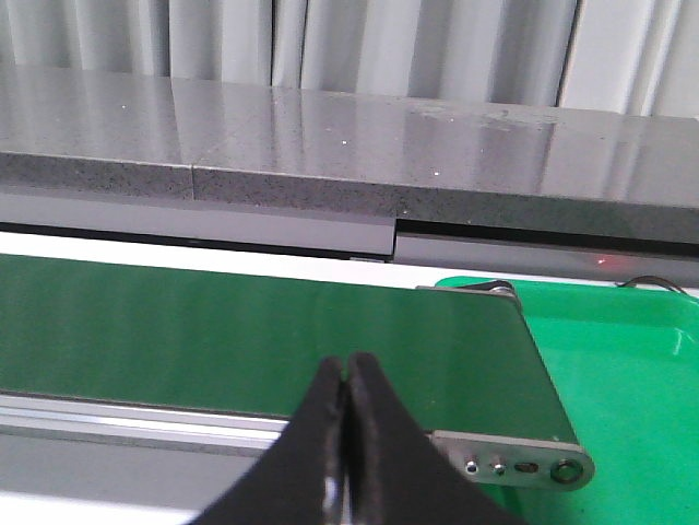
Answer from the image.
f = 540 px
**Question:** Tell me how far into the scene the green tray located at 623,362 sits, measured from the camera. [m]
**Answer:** 0.457

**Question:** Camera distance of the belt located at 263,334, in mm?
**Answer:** 341

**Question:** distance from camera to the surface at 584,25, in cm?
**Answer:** 104.7

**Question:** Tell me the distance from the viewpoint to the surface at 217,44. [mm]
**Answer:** 1132

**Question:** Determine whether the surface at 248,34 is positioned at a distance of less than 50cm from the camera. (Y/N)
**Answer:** N

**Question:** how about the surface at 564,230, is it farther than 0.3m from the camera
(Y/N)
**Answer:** Y

